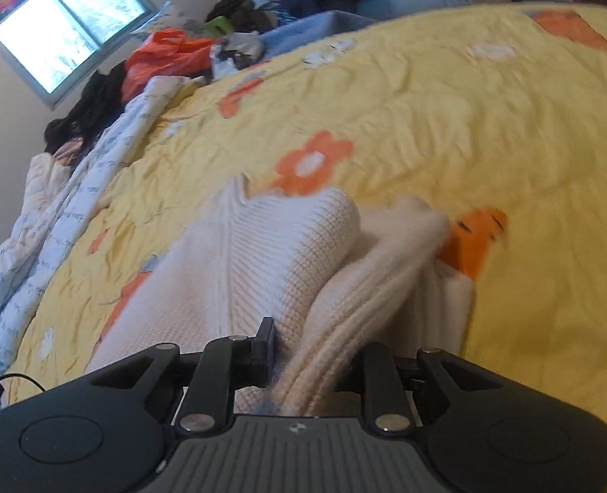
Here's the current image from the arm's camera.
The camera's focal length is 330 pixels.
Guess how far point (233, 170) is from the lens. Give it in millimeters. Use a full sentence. Along the camera's viewing axis, point (233, 170) is 421 millimeters out.
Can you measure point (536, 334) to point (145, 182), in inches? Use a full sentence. Measured point to point, point (536, 334) and point (145, 182) are 23.6 inches apart.
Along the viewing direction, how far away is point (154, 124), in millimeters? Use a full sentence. From where the picture was taken, point (154, 124) is about 694 millimeters away.
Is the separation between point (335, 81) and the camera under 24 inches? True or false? true
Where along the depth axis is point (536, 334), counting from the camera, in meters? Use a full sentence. Seen from the camera, point (536, 334) lies at a depth of 0.149 meters.
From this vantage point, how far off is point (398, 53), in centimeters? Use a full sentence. Along the camera's viewing axis, point (398, 53) is 37.9 centimeters out.
